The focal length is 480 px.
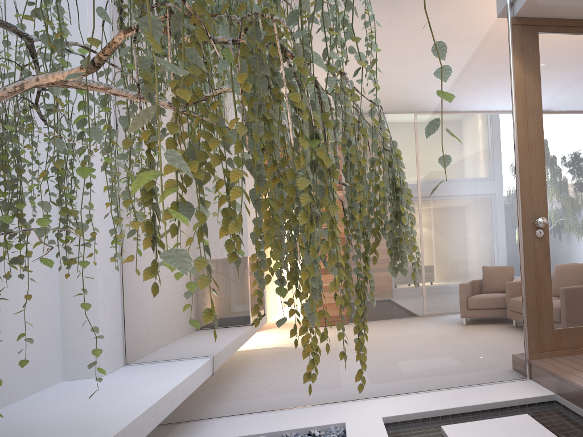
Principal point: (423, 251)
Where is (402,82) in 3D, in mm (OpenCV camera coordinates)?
(-182, -1154, 3273)

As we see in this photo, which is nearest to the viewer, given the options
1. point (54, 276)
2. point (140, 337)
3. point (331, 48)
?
point (331, 48)

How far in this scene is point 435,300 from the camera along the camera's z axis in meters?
3.28

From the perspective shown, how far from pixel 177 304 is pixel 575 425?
2464 mm

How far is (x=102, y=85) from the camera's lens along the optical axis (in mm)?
1000

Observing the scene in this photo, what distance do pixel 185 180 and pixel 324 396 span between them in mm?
2605

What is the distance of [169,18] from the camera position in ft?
2.31

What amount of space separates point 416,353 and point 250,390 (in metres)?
1.08

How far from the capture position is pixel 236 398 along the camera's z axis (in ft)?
9.89

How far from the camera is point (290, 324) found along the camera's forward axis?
3.09 m

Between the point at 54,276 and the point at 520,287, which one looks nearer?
the point at 54,276

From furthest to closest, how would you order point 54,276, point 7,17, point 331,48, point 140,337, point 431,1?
point 431,1 → point 140,337 → point 54,276 → point 7,17 → point 331,48

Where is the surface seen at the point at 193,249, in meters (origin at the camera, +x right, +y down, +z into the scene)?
(-1.45, -0.01, 2.99)

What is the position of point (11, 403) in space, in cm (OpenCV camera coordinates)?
(-185, 69, 215)

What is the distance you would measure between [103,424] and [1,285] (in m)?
0.93

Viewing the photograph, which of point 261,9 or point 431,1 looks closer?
point 261,9

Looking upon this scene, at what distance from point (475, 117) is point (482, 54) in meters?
0.45

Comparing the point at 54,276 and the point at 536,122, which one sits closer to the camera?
the point at 54,276

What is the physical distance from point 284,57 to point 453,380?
2789mm

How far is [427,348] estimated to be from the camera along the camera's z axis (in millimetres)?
3265

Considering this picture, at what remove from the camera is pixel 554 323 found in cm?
346

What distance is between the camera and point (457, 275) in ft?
10.9

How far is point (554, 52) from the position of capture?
351 cm
